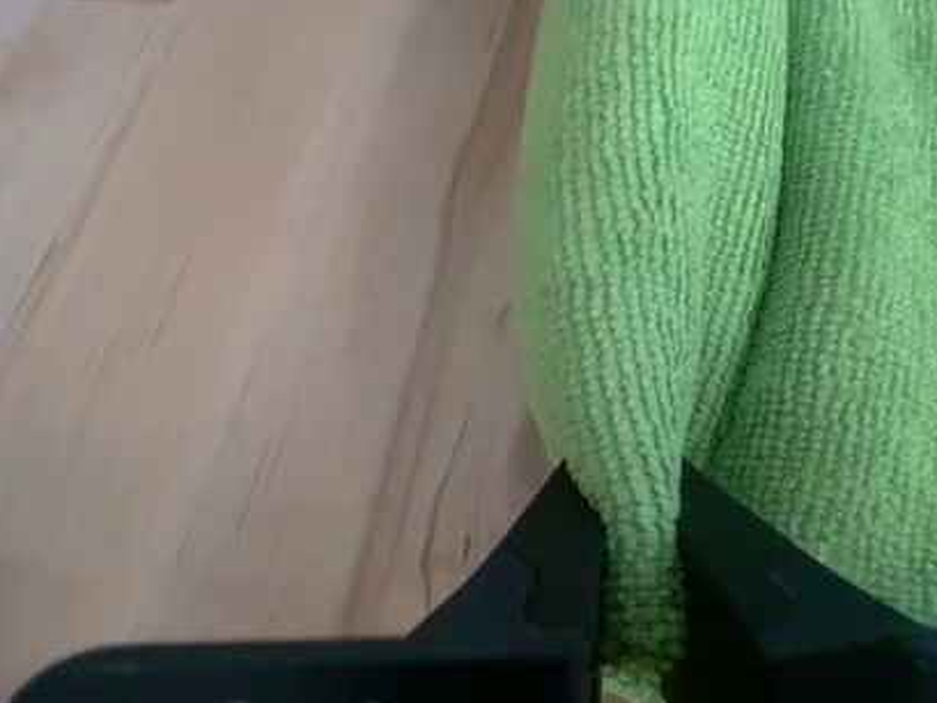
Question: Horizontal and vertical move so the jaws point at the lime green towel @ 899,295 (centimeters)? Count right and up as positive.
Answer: [+4.9, +2.2]

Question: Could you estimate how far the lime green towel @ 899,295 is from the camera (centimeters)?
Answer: 12.6

